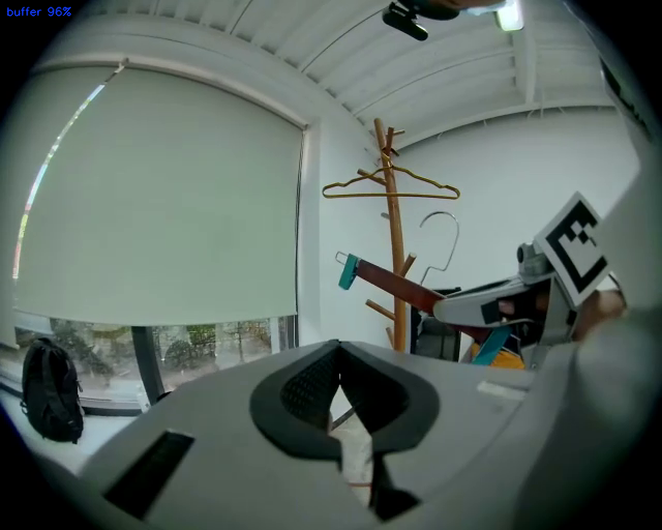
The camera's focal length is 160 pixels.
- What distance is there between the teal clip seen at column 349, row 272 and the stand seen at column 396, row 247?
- 22.1 centimeters
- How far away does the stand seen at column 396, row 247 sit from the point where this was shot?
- 40.7 centimeters
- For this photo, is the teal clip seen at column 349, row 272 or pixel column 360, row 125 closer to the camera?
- the teal clip seen at column 349, row 272
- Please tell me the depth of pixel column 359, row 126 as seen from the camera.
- 145.9 centimeters
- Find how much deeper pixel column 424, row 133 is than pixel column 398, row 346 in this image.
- 92.9 centimeters
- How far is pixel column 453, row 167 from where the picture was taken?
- 124.6 centimeters
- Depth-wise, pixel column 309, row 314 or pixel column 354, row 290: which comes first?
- pixel column 309, row 314
